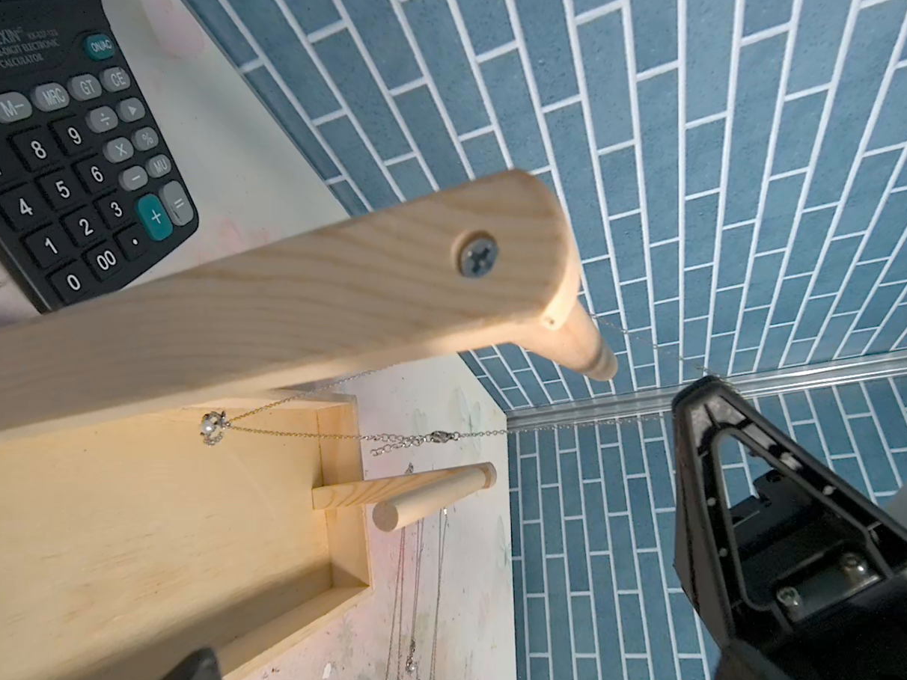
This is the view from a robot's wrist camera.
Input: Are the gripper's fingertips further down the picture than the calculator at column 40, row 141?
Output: Yes.
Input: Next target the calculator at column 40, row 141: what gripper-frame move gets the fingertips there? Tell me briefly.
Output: Go 0.194 m left, 0.071 m up and 0.184 m forward.
